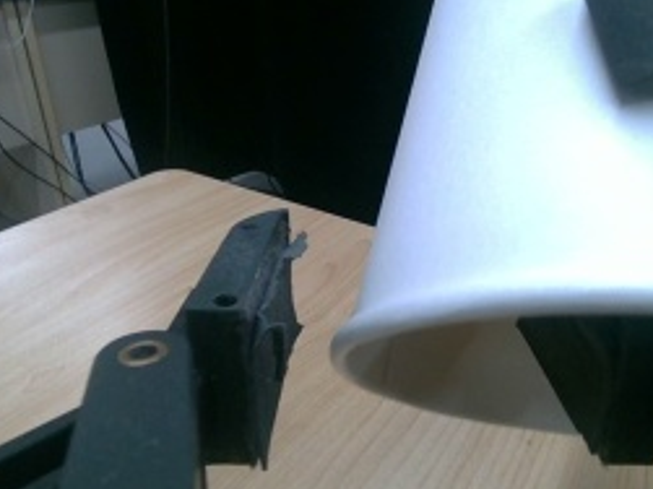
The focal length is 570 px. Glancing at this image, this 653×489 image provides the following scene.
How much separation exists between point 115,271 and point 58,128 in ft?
4.087

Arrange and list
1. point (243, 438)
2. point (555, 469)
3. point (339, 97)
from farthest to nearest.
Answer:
point (339, 97), point (555, 469), point (243, 438)

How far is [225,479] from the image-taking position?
9.56 inches

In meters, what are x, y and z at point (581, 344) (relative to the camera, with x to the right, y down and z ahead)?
(0.038, 0.015, 0.083)

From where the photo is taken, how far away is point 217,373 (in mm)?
76

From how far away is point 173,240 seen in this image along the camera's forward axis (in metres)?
0.426

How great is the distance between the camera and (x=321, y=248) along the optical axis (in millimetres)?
411

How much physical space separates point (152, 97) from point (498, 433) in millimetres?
1242

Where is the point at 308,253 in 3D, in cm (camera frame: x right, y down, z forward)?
(-1.3, 0.6, 40.7)

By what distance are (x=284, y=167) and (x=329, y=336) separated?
117.3 cm

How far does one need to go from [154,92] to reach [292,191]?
1.356ft

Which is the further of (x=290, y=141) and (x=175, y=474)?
(x=290, y=141)

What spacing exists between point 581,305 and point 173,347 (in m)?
0.051

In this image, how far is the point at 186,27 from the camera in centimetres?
127.1

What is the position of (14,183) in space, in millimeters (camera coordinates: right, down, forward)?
(-887, -175, 1630)

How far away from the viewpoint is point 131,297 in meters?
0.362

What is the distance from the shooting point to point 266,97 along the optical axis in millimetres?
1395

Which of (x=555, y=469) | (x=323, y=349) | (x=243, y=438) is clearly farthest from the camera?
(x=323, y=349)

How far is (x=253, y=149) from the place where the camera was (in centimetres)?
150.9

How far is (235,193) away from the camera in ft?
1.637

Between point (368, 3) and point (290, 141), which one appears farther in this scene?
point (290, 141)

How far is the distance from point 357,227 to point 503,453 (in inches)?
8.79

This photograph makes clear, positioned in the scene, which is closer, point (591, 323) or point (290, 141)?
point (591, 323)
